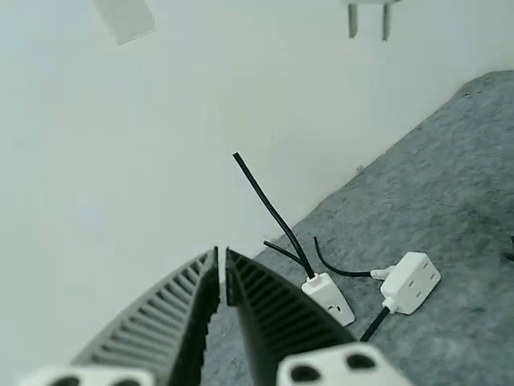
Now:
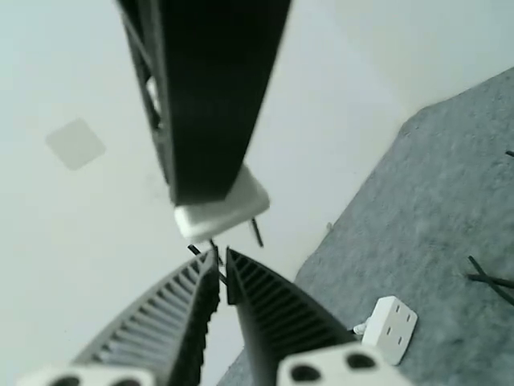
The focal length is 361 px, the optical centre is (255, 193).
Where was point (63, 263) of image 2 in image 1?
[100, 138]
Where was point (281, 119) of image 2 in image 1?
[345, 43]
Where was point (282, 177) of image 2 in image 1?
[329, 107]
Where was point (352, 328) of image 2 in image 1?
[368, 271]
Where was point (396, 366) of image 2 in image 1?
[408, 315]
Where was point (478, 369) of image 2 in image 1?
[494, 339]
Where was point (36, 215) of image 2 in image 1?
[80, 82]
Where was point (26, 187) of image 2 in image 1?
[73, 50]
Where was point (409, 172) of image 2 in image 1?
[461, 135]
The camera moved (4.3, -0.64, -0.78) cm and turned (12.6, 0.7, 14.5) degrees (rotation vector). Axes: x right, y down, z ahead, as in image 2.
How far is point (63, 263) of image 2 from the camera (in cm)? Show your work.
Same point in image 1: (100, 138)
Lens distortion: small
Corrected for the turn = (100, 138) rotated by (-12.6, -0.7, -14.5) degrees = (95, 258)
Parallax in x = 95 - 63 = 32 px
Pixels from centre = 95 - 255 = -160 px
Depth = (focal length × move right - pixels from centre × move ahead) / parallax = (361 × 4.3 - (-160) × (-0.78)) / 32 = (1552.3 - 124.8) / 32 = 1427.5 / 32 = 44.6 cm
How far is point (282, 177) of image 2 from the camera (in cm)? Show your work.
Same point in image 1: (329, 107)
Lens distortion: small
Corrected for the turn = (329, 107) rotated by (-12.6, -0.7, -14.5) degrees = (309, 173)
Parallax in x = 309 - 282 = 27 px
Pixels from centre = 309 - 255 = 54 px
Depth = (focal length × move right - pixels from centre × move ahead) / parallax = (361 × 4.3 - 54 × (-0.78)) / 27 = (1552.3 - (-42.12)) / 27 = 1594.42 / 27 = 59.1 cm
